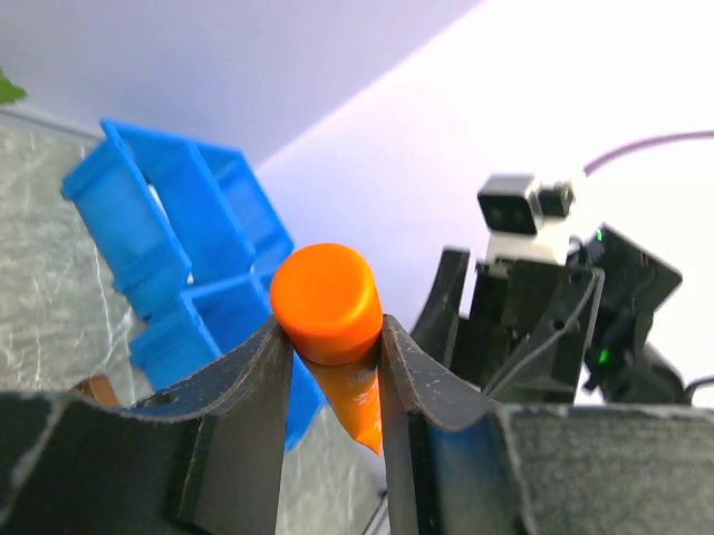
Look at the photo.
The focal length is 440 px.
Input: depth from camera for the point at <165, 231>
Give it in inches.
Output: 19.8 in.
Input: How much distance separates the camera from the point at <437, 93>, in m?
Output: 0.815 m.
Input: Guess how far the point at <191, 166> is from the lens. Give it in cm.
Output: 64.4 cm.
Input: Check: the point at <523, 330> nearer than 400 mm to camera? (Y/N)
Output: Y.
